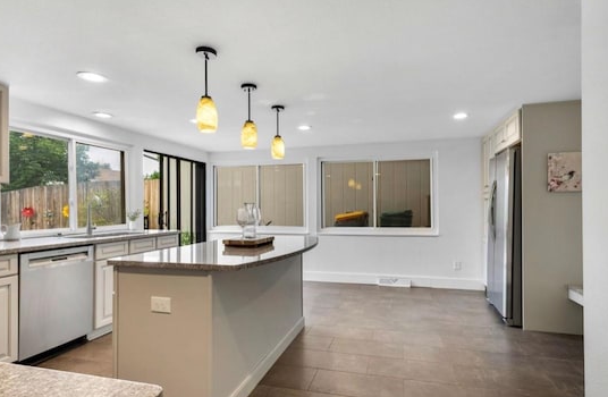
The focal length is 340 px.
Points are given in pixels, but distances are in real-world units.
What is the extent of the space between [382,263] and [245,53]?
13.4 feet

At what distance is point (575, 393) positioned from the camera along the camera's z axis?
224cm

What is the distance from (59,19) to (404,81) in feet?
7.72

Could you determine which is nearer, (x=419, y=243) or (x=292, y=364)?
(x=292, y=364)

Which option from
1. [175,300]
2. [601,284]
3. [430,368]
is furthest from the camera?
[430,368]

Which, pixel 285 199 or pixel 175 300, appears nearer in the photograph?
pixel 175 300

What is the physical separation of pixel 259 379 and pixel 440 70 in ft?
8.72

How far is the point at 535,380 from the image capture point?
2.42 metres

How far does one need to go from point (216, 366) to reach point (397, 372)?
1424 millimetres

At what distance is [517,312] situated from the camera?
3.52m

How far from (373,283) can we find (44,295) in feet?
13.9

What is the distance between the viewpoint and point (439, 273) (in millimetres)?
5273

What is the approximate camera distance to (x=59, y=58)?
2.47m

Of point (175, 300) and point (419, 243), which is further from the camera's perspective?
point (419, 243)

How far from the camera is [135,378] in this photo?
2001 mm

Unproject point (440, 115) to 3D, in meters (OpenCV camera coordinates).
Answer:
(1.55, -0.94, 3.90)

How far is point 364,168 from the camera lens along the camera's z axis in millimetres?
5835

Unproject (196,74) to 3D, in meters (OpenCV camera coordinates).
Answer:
(-0.83, -0.96, 2.72)

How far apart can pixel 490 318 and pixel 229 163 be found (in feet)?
15.8

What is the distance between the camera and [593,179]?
1585mm

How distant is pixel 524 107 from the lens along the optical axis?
135 inches

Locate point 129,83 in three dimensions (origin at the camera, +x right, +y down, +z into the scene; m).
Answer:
(-1.45, -0.96, 2.94)

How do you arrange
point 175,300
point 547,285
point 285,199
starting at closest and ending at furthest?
point 175,300
point 547,285
point 285,199
